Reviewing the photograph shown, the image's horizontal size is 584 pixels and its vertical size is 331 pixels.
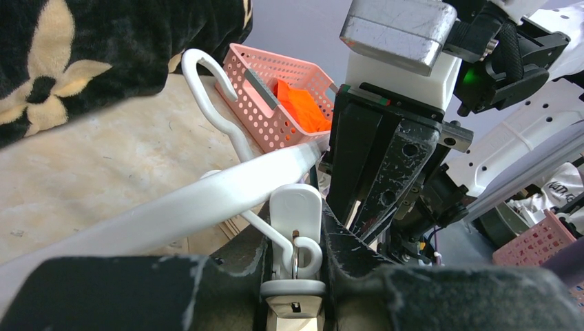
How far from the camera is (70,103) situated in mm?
281

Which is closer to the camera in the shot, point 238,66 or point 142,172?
point 142,172

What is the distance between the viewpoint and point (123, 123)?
0.348 metres

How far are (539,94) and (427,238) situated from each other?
329 millimetres

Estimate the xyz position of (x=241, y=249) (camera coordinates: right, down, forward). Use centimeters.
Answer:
(-1.6, 2.4, 8.3)

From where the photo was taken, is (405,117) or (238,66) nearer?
(405,117)

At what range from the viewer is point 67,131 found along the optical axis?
0.298m

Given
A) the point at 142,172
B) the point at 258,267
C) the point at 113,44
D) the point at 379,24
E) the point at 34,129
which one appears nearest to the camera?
the point at 258,267

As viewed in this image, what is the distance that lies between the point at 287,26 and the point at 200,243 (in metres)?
0.649

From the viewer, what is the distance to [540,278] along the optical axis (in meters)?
0.032

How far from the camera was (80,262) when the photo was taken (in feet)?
0.110

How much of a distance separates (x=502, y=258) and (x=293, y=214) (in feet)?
2.717

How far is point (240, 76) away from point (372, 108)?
0.359 m

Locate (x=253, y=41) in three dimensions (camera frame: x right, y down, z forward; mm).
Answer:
(-119, -340, 816)

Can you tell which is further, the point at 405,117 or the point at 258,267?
the point at 405,117

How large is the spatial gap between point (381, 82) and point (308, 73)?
0.552 meters

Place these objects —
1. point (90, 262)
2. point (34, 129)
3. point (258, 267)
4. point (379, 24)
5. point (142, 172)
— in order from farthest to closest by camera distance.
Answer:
point (142, 172) → point (34, 129) → point (379, 24) → point (258, 267) → point (90, 262)

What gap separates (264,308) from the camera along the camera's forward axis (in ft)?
0.308

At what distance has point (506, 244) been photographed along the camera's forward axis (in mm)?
736

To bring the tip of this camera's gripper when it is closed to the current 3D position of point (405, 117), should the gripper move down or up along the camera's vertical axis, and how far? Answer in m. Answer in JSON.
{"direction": "up", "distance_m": 0.045}

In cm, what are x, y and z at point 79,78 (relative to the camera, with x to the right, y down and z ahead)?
(-20.9, -8.4, 28.2)

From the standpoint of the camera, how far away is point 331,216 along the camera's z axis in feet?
0.377

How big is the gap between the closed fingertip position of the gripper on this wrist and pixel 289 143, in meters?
0.299

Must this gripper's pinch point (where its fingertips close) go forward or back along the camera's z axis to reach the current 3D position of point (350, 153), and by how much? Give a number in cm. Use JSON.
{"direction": "forward", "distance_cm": 2.5}

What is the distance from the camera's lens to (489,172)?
0.457m

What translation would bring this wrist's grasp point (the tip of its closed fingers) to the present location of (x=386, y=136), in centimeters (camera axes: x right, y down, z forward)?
(5.0, -3.5, 1.7)

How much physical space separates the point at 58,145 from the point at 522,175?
0.949 m
